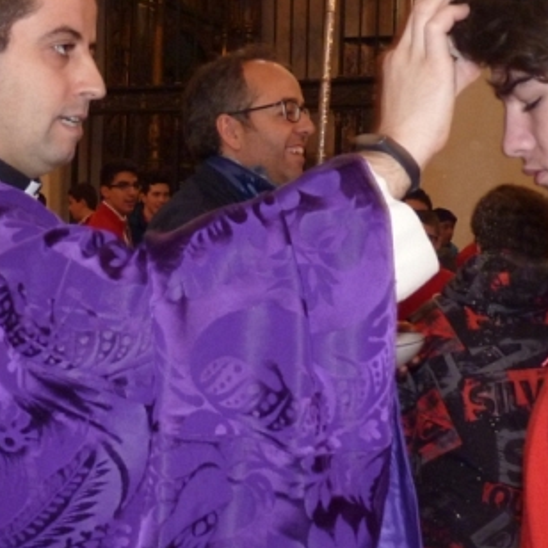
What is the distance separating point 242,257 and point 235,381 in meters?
0.13

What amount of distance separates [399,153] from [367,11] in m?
10.2

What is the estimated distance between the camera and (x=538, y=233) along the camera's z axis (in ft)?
6.74

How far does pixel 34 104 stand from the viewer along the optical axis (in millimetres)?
1413

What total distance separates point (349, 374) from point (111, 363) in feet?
0.82

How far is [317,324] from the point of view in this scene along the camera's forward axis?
3.75ft

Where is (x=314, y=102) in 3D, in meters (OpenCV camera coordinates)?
(0.28, -1.20, 7.69)

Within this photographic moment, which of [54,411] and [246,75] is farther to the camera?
[246,75]

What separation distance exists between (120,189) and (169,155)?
8.33 feet

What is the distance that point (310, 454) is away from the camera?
3.70ft

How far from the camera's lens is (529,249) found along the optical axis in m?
2.03

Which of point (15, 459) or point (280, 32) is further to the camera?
point (280, 32)

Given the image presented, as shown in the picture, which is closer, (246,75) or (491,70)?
(491,70)

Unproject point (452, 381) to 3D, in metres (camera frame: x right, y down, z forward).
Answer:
(0.32, 0.19, 1.97)

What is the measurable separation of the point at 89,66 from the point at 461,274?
885mm

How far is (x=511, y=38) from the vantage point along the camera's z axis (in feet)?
3.56

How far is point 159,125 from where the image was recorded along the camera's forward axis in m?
8.11

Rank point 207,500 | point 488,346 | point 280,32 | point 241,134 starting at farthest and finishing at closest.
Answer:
1. point 280,32
2. point 241,134
3. point 488,346
4. point 207,500

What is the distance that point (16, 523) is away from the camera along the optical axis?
45.2 inches

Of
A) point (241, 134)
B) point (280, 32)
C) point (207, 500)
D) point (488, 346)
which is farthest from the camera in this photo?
point (280, 32)

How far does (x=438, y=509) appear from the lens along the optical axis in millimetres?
2003

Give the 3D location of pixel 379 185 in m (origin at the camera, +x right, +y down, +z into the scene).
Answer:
(0.11, -0.09, 1.19)

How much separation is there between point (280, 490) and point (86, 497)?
8.1 inches
